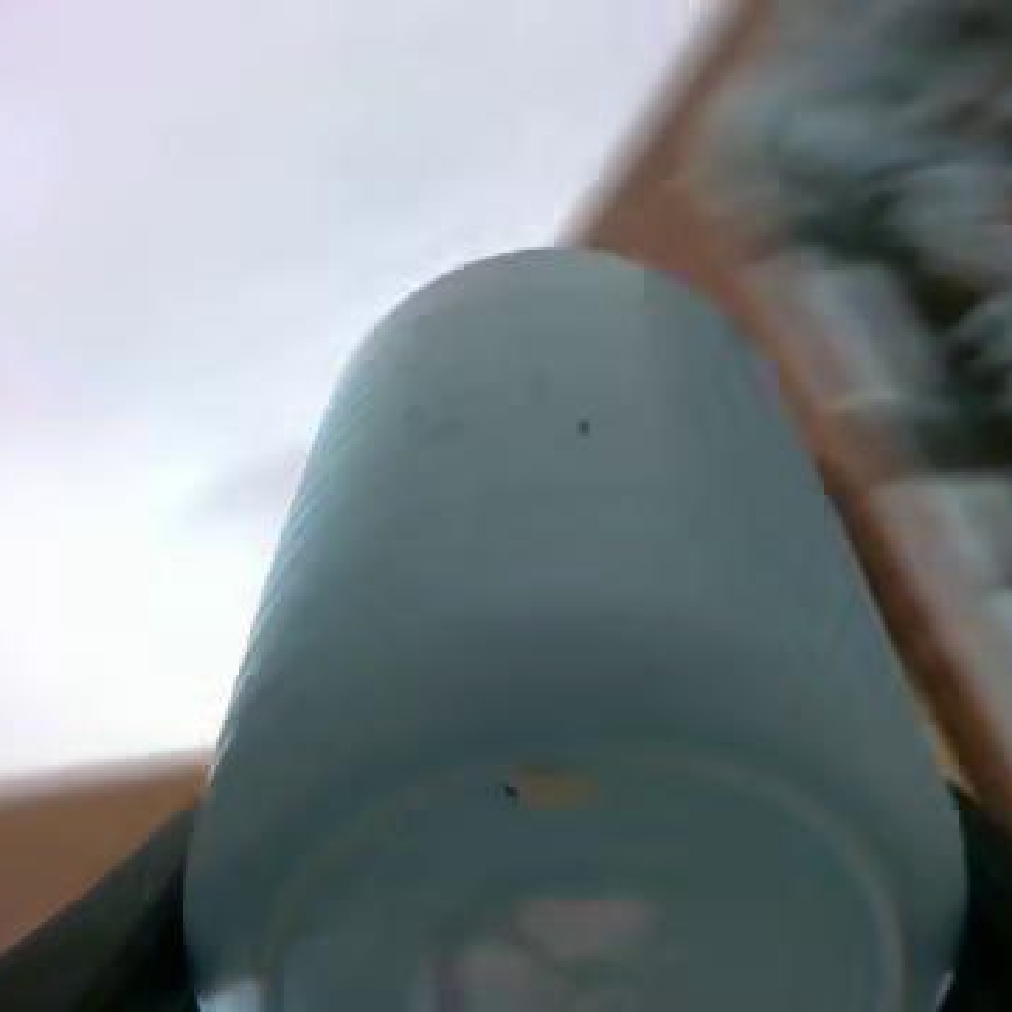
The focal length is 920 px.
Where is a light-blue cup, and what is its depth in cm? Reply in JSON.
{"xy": [577, 799], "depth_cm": 6.6}
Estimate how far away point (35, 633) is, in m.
0.796
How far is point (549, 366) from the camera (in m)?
0.097
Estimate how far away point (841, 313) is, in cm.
29.9
